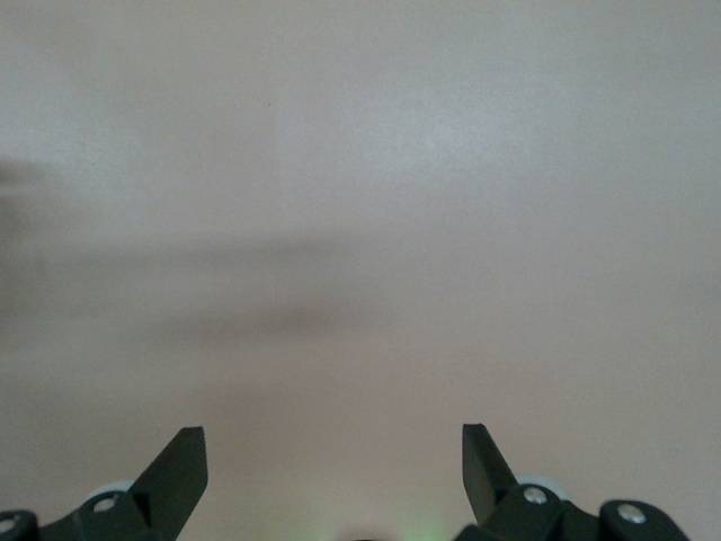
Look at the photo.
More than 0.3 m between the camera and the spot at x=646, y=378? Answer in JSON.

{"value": true}

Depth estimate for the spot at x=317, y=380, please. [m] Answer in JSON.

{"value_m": 0.644}

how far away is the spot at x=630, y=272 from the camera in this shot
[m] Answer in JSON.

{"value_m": 0.609}

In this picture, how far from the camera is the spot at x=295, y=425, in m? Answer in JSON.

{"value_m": 0.660}

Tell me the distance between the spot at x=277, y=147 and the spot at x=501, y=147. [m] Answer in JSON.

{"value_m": 0.295}

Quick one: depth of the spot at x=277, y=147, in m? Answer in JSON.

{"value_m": 0.572}

